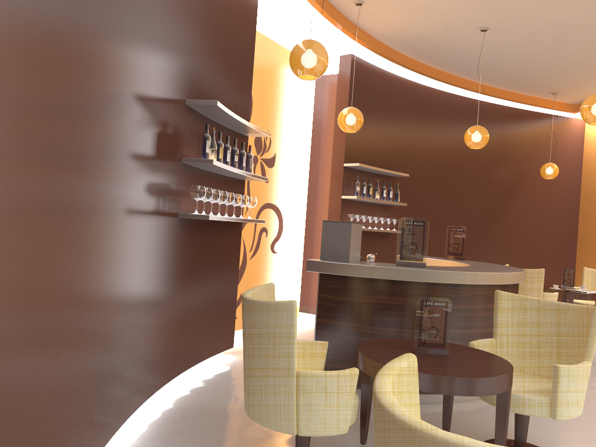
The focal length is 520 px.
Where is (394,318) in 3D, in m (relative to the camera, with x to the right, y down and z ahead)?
(0.78, 0.77, 4.16)

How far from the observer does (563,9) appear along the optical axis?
18.9ft

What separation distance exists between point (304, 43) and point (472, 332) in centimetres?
268

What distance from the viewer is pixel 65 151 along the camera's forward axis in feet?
6.15

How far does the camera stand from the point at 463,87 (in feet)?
28.1

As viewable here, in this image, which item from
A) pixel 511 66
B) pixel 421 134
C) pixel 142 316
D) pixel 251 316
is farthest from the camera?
pixel 421 134

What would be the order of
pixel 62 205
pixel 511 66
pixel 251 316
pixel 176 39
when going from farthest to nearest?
pixel 511 66 > pixel 176 39 > pixel 251 316 > pixel 62 205

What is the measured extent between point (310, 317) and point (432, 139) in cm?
353

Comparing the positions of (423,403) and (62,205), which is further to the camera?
(423,403)

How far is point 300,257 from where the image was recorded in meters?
7.73

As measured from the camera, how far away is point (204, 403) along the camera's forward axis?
3860 mm

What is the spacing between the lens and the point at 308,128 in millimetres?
7729

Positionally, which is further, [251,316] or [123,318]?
[123,318]

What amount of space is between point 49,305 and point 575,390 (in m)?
2.87

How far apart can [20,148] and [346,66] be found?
20.5ft

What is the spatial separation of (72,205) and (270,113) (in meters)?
5.09

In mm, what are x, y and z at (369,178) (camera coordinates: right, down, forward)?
(1049, -655, 7591)

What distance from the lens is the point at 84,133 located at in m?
2.11

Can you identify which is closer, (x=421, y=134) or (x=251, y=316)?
(x=251, y=316)

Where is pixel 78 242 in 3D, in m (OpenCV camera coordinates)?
(-0.91, 0.08, 2.14)

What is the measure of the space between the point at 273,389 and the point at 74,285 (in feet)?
3.52

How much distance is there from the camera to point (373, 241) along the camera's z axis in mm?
7744

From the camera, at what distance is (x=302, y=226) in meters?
7.75
